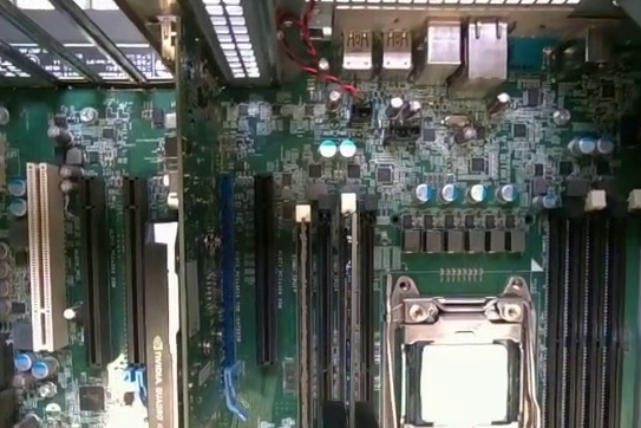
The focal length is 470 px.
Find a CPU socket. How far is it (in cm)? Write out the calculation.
Position in the image: (459, 393)
Edges: (386, 369), (535, 369)
Size in the image = 535 - 386 = 149 px
True size ~ 7.4 cm
Distance from the camera = focal length * true size / size in the image = 470 * 7.4 / 149 = 23.3 cm
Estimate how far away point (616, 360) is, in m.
0.23
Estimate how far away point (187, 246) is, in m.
0.16
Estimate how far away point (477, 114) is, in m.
0.23
